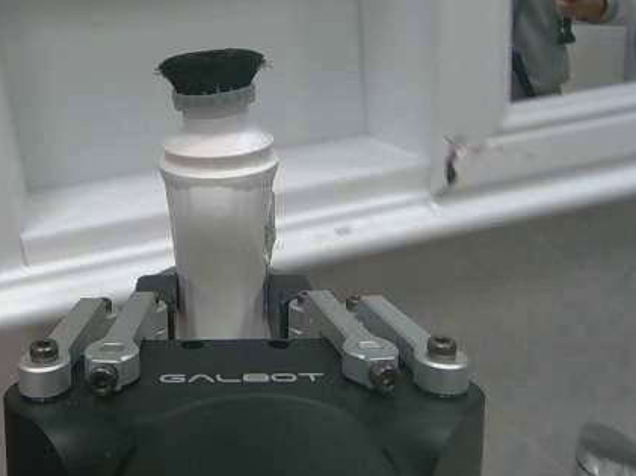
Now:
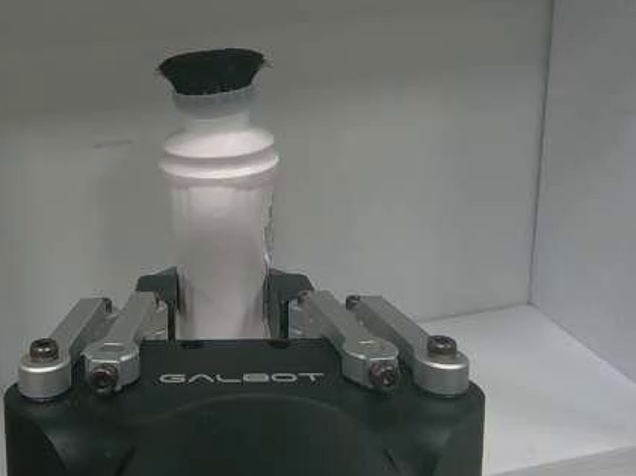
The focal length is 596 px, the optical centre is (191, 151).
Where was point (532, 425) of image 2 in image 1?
[345, 172]
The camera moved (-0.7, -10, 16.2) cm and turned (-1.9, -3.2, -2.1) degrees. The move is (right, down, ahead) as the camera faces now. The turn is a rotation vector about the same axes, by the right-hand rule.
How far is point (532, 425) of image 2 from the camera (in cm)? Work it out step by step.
Same point in image 1: (345, 172)
Lens distortion: small
Without the rotation = (345, 172) rotated by (1.9, 3.2, 2.1) degrees = (380, 159)
Shift in y = 159 - 425 = -266 px
Pixels from centre = 159 - 151 = 8 px
Depth = (focal length × move down - pixels from centre × move ahead) / shift = (596 × (-10) - 8 × 16.2) / (-266) = (-5960 - 129.6) / (-266) = -6089.6 / (-266) = 22.9 cm
